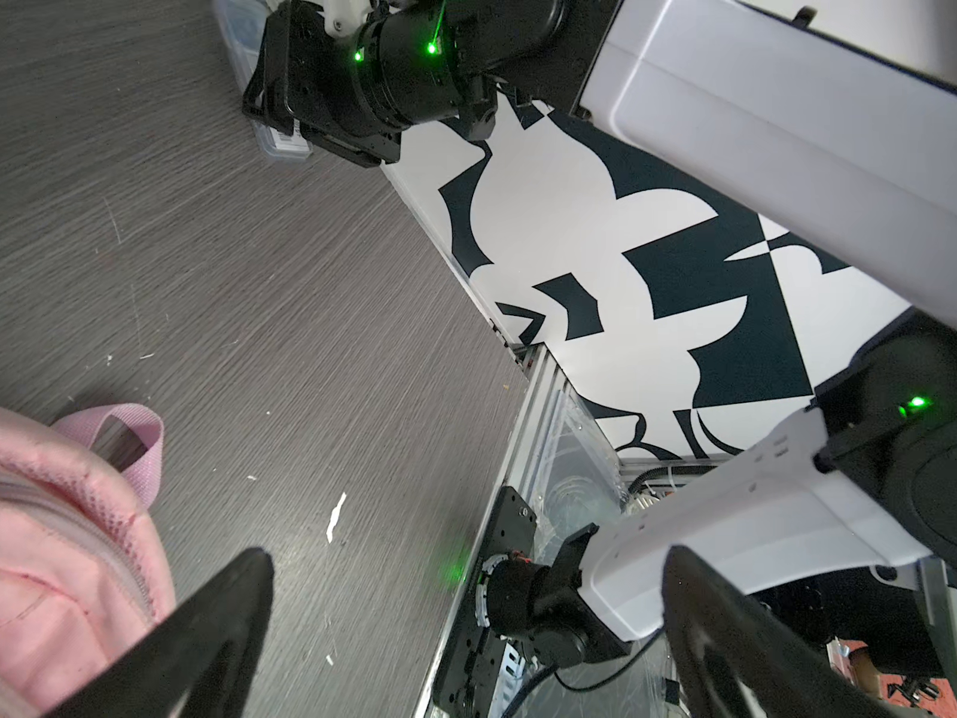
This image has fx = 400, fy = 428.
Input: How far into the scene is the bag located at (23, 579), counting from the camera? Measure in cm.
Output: 15.4 cm
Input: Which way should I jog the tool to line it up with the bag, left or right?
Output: left
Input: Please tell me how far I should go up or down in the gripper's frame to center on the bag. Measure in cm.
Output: 5.7 cm down
